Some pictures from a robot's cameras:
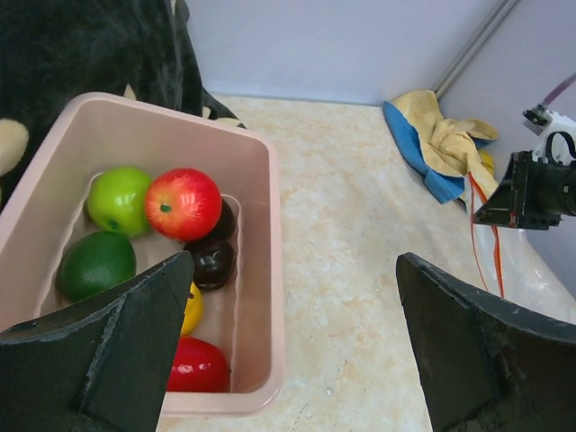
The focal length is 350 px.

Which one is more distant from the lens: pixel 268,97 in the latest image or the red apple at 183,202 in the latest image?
Pixel 268,97 in the latest image.
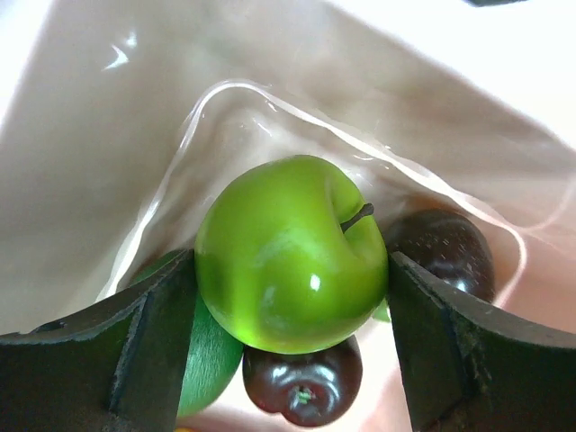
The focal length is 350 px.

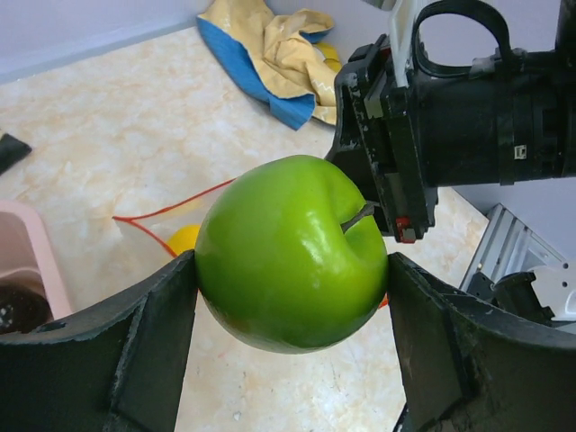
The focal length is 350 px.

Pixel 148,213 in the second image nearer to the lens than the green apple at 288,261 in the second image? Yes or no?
No.
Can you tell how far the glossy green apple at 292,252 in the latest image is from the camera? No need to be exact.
109 mm.
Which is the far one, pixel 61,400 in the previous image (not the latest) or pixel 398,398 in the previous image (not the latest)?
Pixel 398,398 in the previous image (not the latest).
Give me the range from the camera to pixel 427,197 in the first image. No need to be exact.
715 mm.
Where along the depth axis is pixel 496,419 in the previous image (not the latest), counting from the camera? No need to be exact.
71 mm.
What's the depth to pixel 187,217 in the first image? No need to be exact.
350 mm.
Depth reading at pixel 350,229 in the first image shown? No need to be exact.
578 mm.
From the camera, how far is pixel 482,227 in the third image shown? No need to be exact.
697 mm.
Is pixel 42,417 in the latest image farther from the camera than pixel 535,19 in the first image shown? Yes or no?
No.
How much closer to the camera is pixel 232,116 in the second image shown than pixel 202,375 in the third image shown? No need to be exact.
201 mm.
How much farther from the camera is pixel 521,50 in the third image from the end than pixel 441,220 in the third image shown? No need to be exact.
115 mm.
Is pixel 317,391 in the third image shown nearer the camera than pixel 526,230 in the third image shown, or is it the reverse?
Pixel 317,391 in the third image shown.
